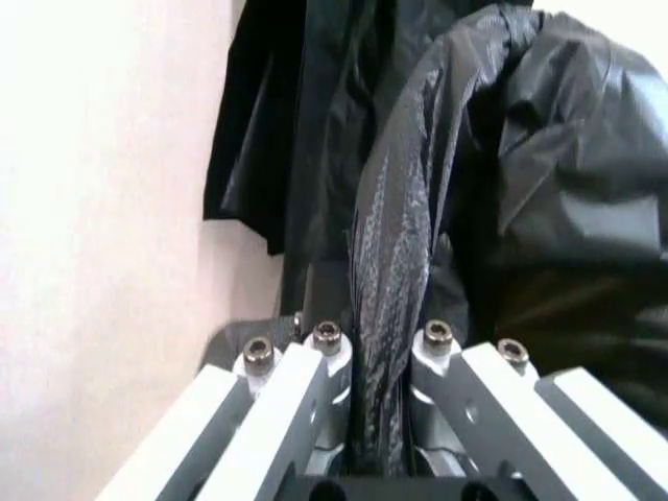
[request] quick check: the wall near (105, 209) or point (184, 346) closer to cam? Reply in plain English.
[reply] That would be the wall near (105, 209).
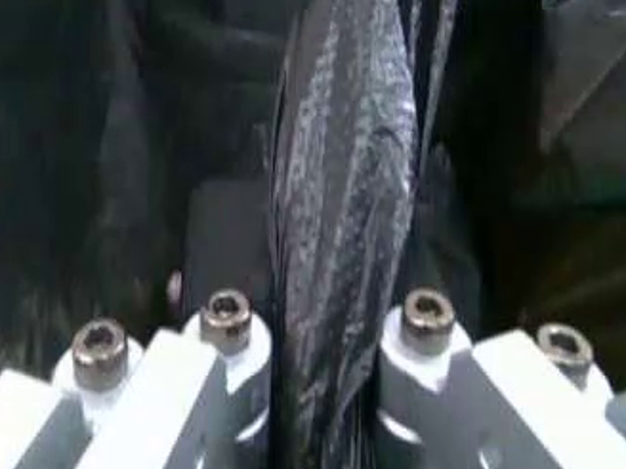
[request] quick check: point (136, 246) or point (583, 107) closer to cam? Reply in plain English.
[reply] That would be point (583, 107).
